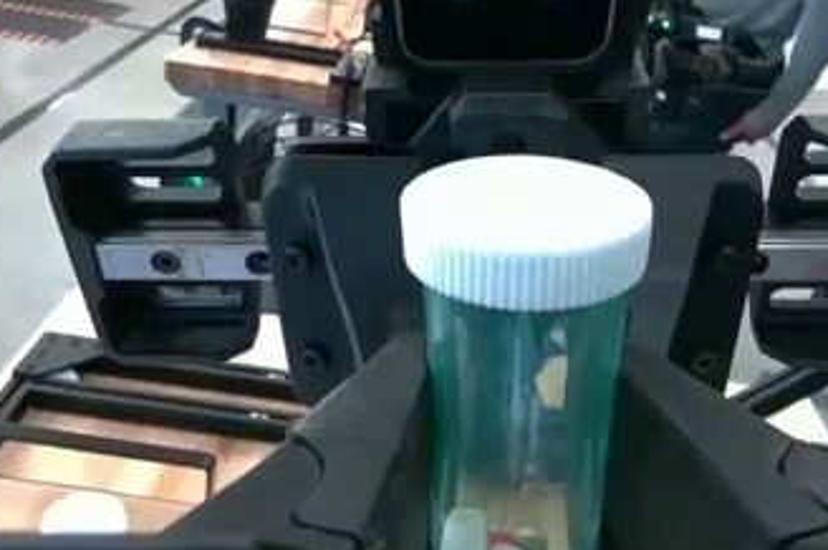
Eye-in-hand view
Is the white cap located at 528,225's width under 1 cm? no
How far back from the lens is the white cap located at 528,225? Approximately 8.7 cm.
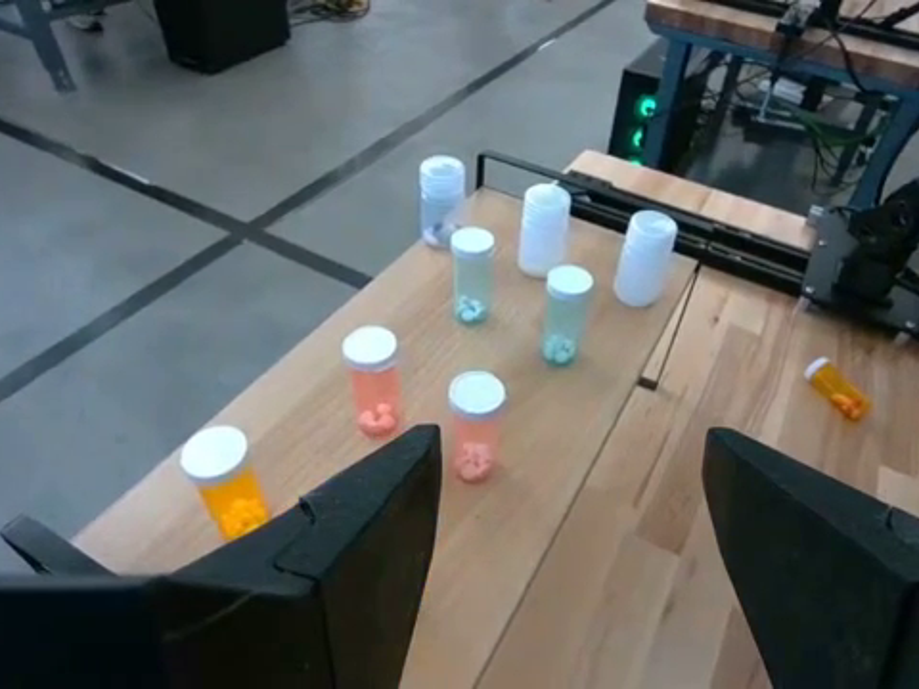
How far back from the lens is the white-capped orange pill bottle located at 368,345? Approximately 31.1 cm.
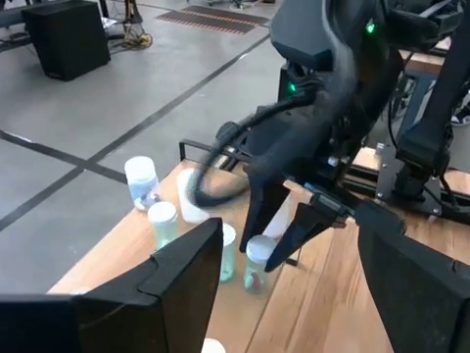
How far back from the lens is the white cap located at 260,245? Approximately 28.9 cm.
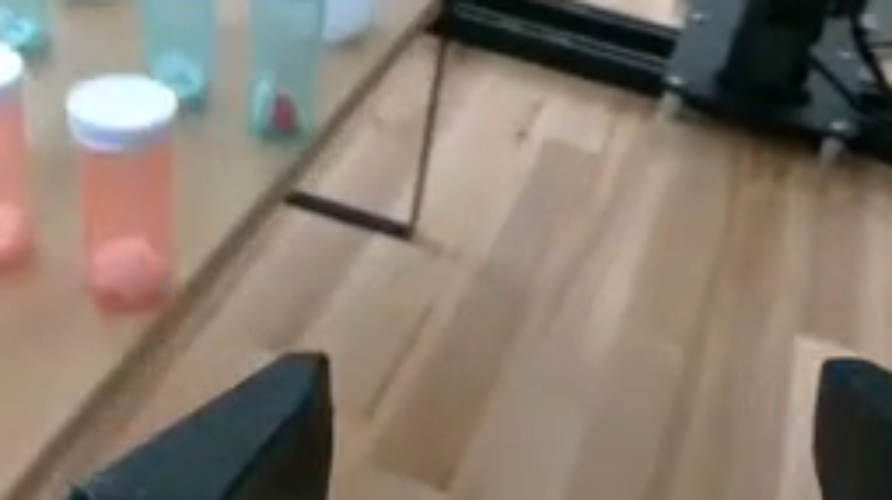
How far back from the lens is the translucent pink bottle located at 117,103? Approximately 28.2 cm.
